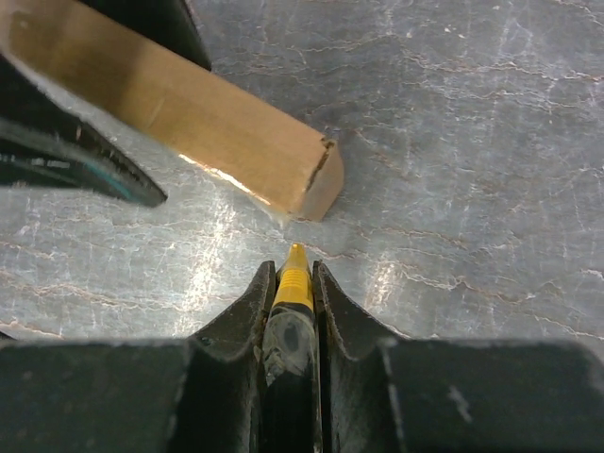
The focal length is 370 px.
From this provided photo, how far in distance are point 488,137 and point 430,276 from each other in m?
0.10

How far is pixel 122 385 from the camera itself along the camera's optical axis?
0.103 ft

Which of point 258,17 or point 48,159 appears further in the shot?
point 258,17

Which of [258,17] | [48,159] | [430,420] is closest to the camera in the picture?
[430,420]

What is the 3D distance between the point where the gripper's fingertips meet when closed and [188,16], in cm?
11.5

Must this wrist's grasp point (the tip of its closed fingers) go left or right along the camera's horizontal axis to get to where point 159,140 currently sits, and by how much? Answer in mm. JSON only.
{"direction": "left", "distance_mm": 49}

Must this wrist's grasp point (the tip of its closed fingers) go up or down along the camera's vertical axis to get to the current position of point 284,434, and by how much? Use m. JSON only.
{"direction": "down", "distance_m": 0.024}

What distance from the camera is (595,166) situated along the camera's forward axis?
0.787ft

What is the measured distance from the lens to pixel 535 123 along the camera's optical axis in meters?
0.24

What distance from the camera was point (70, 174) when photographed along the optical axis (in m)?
0.12

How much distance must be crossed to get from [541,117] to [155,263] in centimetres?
29.1

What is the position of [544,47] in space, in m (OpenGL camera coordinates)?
(0.162, 0.120, -0.243)

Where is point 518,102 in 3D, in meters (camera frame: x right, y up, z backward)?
(0.147, 0.084, -0.246)

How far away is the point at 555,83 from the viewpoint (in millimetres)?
243

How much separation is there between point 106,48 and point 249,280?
17.3 centimetres

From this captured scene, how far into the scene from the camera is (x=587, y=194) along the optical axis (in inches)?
9.47

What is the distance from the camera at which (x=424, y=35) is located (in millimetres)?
253

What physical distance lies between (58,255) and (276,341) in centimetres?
27.9

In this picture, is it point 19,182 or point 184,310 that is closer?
point 19,182

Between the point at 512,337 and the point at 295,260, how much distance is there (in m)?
0.19

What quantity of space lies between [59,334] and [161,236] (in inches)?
4.61

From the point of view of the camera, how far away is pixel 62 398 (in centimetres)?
3.1

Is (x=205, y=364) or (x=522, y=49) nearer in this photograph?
(x=205, y=364)

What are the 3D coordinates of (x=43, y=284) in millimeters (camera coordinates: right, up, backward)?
(-205, -46, -291)

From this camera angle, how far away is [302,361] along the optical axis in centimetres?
7.9

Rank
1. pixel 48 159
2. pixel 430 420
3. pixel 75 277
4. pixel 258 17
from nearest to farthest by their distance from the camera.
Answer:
pixel 430 420 < pixel 48 159 < pixel 258 17 < pixel 75 277

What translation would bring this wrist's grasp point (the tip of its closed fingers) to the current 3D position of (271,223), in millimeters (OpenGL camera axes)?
(-19, 21, -118)
